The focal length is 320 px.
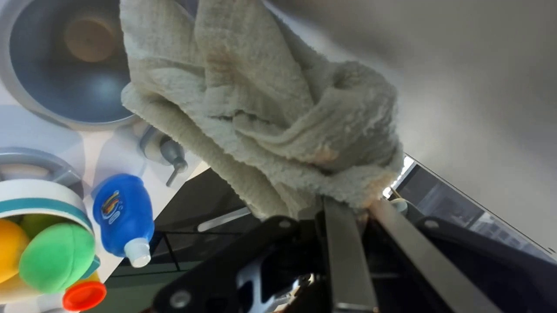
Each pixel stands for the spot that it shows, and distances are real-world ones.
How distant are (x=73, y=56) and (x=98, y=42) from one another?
2.6 cm

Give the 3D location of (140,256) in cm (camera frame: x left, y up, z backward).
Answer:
(16.8, -11.8, -38.3)

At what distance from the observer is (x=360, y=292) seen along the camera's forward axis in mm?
75

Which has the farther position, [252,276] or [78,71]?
[78,71]

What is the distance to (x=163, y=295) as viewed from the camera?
0.080m

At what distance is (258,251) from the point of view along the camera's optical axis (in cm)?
10.0

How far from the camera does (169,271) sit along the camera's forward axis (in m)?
2.243

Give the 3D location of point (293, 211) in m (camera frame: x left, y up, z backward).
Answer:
(-0.006, -0.025, -0.149)

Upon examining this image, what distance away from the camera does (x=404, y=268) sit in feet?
0.321

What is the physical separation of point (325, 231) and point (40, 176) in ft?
1.199

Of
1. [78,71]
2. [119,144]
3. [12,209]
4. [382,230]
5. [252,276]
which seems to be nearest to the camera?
[252,276]

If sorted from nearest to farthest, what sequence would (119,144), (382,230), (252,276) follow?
(252,276) → (382,230) → (119,144)

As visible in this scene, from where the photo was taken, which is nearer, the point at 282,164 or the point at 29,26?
the point at 282,164

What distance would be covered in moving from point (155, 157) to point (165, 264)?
82.68 inches

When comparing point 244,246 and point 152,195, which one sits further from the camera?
point 152,195

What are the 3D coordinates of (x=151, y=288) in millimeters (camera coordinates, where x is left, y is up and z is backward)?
(840, -852, -2077)

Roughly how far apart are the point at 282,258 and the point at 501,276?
0.071m

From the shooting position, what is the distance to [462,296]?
75 millimetres

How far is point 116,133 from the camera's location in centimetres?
38.3

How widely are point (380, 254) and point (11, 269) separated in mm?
352

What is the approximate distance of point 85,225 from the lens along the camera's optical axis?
32.5 centimetres

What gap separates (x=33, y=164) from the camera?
345 mm

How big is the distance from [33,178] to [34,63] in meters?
0.125
